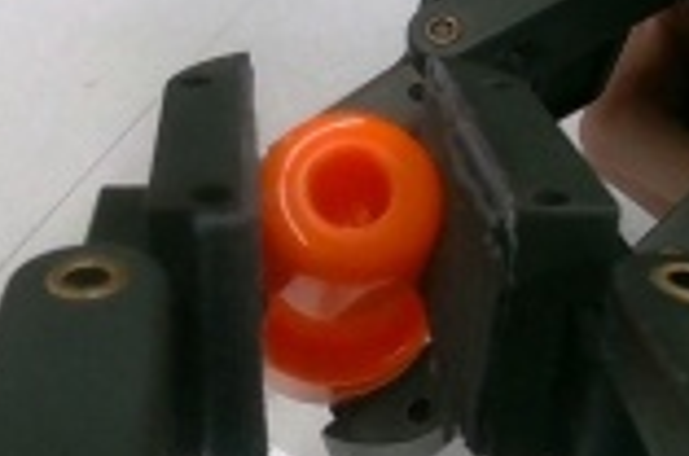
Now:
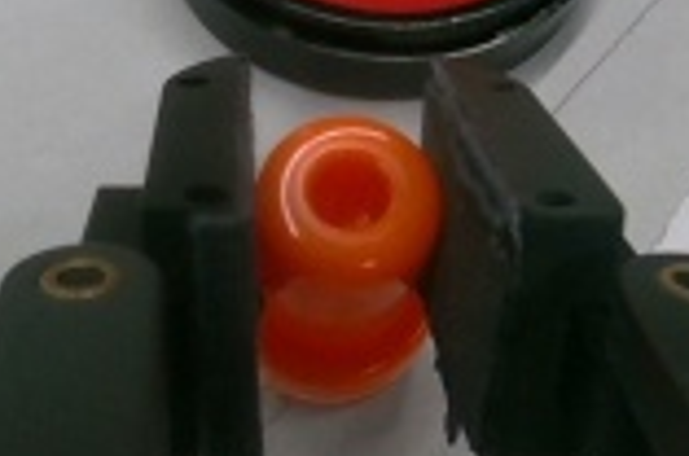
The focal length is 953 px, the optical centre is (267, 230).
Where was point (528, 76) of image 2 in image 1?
out of view
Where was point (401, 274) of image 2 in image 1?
on the gripper
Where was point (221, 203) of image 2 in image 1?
on the gripper
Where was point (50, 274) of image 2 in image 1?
on the gripper
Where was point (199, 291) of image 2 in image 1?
on the gripper
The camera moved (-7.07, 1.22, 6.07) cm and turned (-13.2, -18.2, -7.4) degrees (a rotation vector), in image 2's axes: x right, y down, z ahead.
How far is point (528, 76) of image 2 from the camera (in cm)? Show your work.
In image 1: out of view, so can't triangulate
Estimated depth: about 14.0 cm
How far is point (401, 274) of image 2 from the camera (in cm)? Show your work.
In image 1: it moves with the camera, so can't triangulate
Estimated depth: about 9.8 cm
